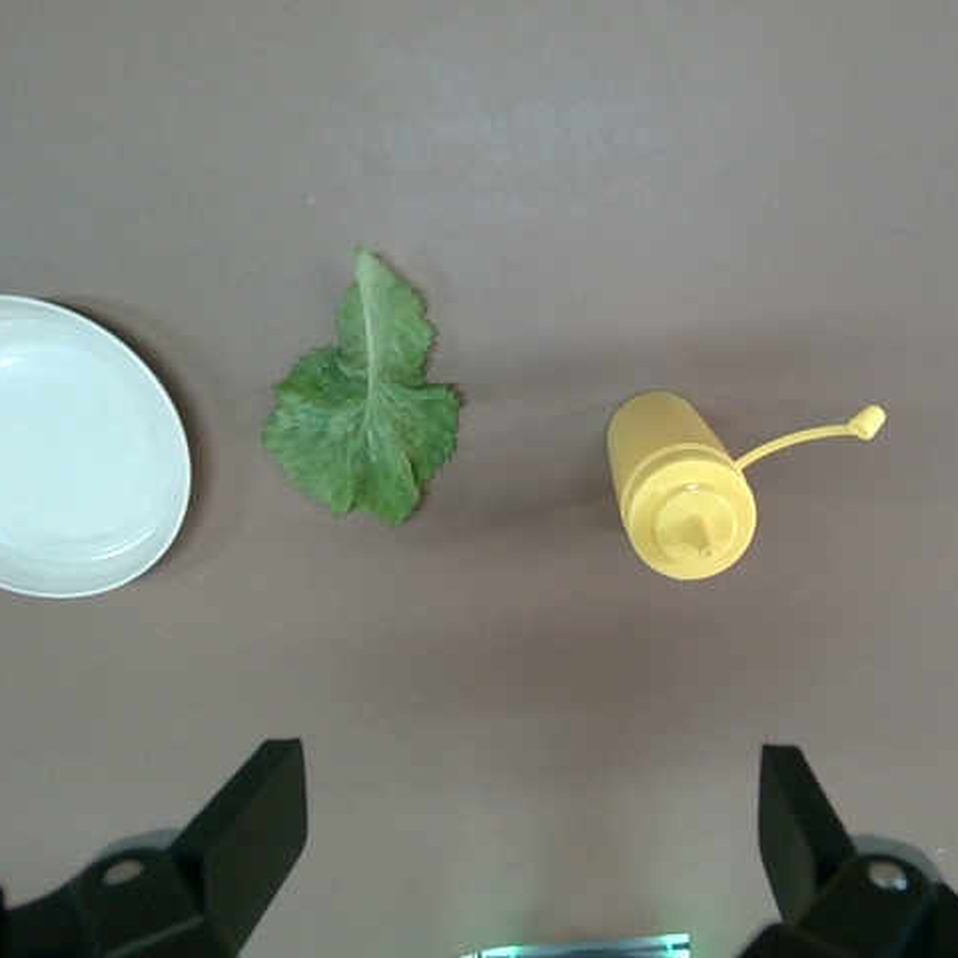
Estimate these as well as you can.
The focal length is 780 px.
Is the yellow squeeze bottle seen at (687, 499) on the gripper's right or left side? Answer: Right, that's it.
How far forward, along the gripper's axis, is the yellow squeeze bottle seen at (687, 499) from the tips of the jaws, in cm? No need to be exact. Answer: 20 cm in the pointing direction.
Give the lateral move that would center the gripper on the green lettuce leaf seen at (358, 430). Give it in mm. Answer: Estimate: 136 mm to the left.
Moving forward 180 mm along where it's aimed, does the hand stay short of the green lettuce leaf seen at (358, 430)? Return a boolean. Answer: True
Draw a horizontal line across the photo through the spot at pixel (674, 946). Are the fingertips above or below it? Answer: In the photo, the fingertips are above the spot at pixel (674, 946).
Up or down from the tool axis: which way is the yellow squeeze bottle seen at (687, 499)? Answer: You'd move up.
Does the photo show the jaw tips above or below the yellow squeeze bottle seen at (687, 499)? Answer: The jaw tips appear below the yellow squeeze bottle seen at (687, 499) in the photo.
